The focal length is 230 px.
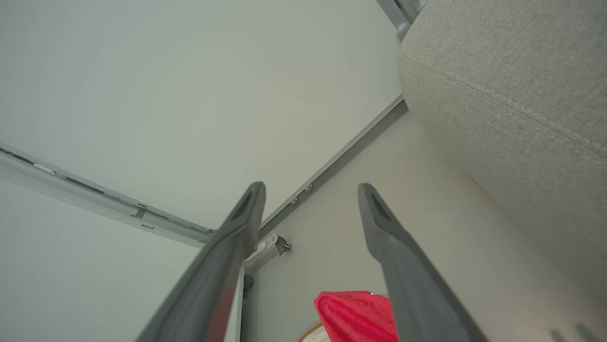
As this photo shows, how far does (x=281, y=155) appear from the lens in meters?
0.814

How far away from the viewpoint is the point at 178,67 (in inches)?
23.35

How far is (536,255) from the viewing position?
0.379m

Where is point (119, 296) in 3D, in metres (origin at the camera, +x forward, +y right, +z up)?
(0.621, -0.508, -0.297)

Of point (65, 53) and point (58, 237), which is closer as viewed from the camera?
point (65, 53)

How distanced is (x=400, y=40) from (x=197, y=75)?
54.4 cm

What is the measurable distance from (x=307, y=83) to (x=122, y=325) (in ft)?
2.678

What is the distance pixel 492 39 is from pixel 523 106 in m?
0.083

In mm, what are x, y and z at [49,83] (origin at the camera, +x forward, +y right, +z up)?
(560, -651, 264)

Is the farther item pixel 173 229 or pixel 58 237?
pixel 173 229

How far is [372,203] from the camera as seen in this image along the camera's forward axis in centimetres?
9.3

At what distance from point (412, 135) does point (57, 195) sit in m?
1.089

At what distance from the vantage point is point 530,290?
1.196 ft

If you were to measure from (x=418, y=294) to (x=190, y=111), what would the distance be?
2.458 feet

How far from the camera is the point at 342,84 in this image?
0.678 m

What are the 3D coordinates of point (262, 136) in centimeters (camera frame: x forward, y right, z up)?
(75.7, -13.5, 16.7)

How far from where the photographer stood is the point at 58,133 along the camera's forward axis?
2.127 feet

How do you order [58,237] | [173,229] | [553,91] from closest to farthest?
[553,91]
[58,237]
[173,229]

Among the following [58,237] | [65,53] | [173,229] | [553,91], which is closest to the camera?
[553,91]

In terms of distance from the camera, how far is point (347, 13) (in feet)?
1.856

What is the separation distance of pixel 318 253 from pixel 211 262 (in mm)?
758

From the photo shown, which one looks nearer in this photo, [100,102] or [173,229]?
[100,102]

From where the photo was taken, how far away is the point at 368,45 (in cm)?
61.7
